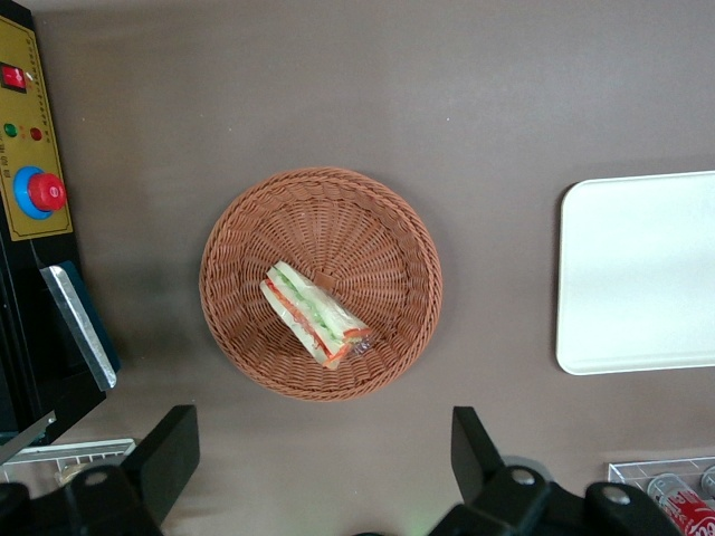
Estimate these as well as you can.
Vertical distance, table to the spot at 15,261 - 12.3 cm
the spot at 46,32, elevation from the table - 0.0 cm
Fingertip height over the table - 41.2 cm
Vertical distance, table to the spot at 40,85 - 2.1 cm
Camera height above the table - 55.9 cm
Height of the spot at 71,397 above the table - 9.8 cm
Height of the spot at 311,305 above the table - 8.1 cm
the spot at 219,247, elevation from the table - 4.8 cm
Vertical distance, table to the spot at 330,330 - 10.8 cm
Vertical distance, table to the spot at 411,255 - 3.0 cm
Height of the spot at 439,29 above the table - 0.0 cm
